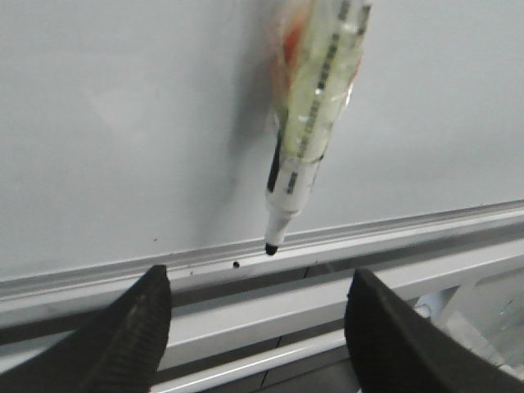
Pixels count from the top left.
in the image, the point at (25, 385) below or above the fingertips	Below
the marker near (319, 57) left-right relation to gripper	Right
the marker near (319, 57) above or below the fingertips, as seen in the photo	Above
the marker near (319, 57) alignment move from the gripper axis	Right: 0.015 metres, up: 0.065 metres
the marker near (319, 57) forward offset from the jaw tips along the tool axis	0.007 metres
